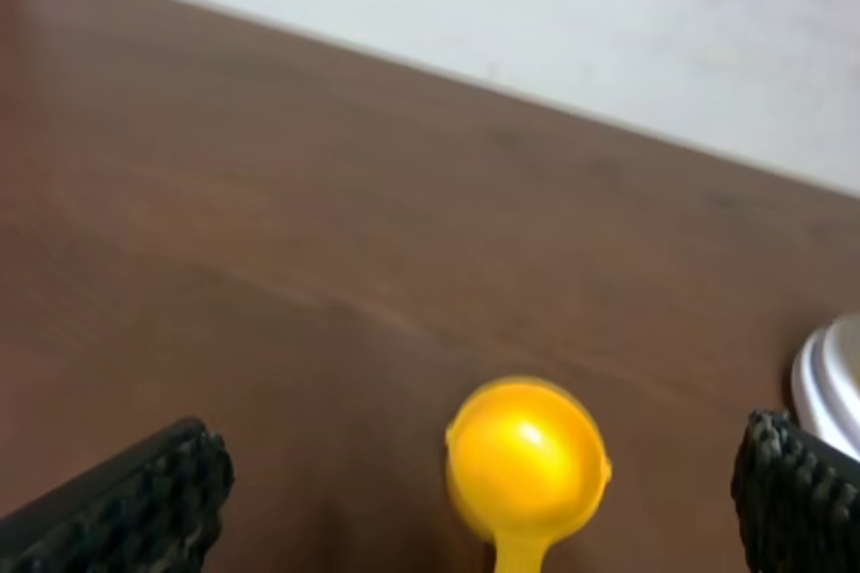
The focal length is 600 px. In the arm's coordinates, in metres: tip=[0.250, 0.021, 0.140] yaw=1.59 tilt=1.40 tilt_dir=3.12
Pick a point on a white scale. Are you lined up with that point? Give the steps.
White scale: at (837, 411)
Spot straight below the gripper: below the image
Error right in the image ≈ 0.215 m
Error up in the image ≈ 0.136 m
Image right, in the arm's axes = (cos(yaw), sin(yaw)) = (cos(1.59), sin(1.59)) = (-0.019, 1.000)
Image up, in the arm's axes = (-sin(yaw), cos(yaw)) = (-1.000, -0.019)
Move = error right × image right + error up × image up = 0.215 × (-0.019, 1.000) + 0.136 × (-1.000, -0.019) = (-0.140, 0.212) m
Goal = tip + move = (0.250, 0.021) + (-0.140, 0.212) = (0.110, 0.233) m
Distance to move = √((-0.140)² + 0.212²) = 0.254 m
Lined up (within 0.02 m)? 0.254 ≥ 0.02, so no
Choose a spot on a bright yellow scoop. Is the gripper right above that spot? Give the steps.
Bright yellow scoop: at (528, 475)
Spot straight below the gripper: below the image
Error right in the image ≈ 0.055 m
Error up in the image ≈ 0.090 m
Image right, in the arm's axes = (cos(yaw), sin(yaw)) = (cos(1.59), sin(1.59)) = (-0.019, 1.000)
Image up, in the arm's axes = (-sin(yaw), cos(yaw)) = (-1.000, -0.019)
Move = error right × image right + error up × image up = 0.055 × (-0.019, 1.000) + 0.090 × (-1.000, -0.019) = (-0.091, 0.053) m
Goal = tip + move = (0.250, 0.021) + (-0.091, 0.053) = (0.159, 0.074) m
Distance to move = √((-0.091)² + 0.053²) = 0.105 m
Lined up (within 0.02 m)? 0.105 ≥ 0.02, so no
